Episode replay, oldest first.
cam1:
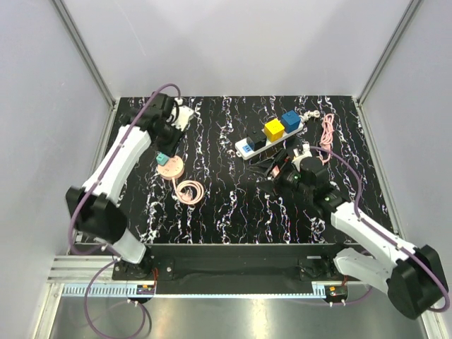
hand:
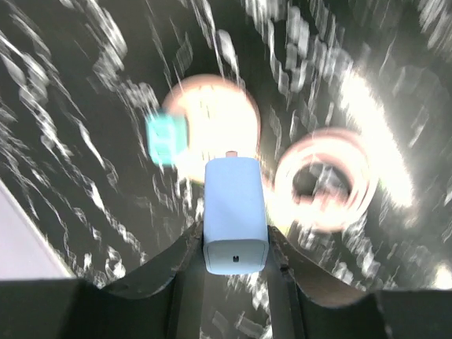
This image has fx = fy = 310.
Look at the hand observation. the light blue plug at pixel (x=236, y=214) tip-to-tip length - 5.4 centimeters
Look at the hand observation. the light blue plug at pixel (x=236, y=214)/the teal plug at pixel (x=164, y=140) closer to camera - The light blue plug
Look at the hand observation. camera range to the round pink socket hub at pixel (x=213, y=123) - 30.6 centimeters
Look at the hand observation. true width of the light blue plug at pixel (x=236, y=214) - 2.5 centimeters
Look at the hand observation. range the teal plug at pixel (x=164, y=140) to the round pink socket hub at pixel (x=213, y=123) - 5.8 centimeters
